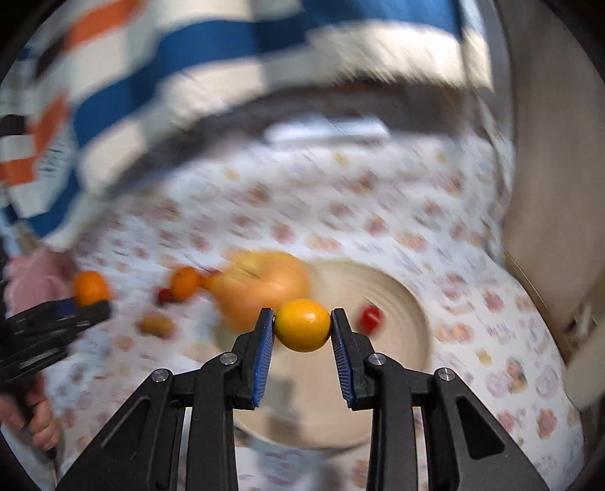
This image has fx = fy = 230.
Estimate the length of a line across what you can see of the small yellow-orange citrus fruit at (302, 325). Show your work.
Actual size ≈ 2.8 cm
Endpoints: (302, 298), (302, 352)
Size in the image = 352 - 298 = 54 px
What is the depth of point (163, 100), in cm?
16.3
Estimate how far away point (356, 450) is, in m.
0.123
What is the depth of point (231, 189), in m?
0.271
